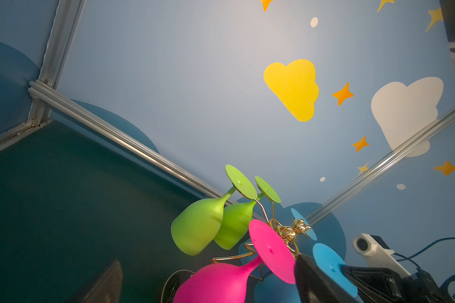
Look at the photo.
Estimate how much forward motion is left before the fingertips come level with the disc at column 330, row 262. ~11.5 cm
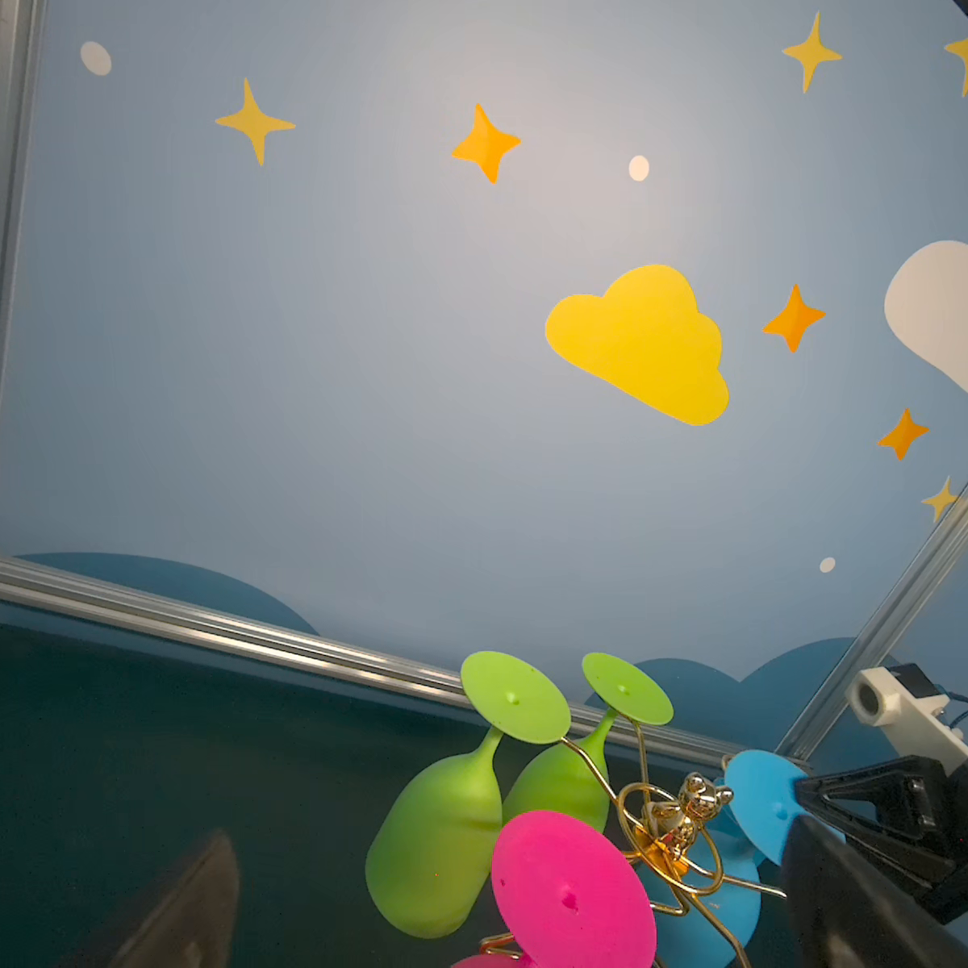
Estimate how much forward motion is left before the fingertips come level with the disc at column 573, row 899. ~8.3 cm
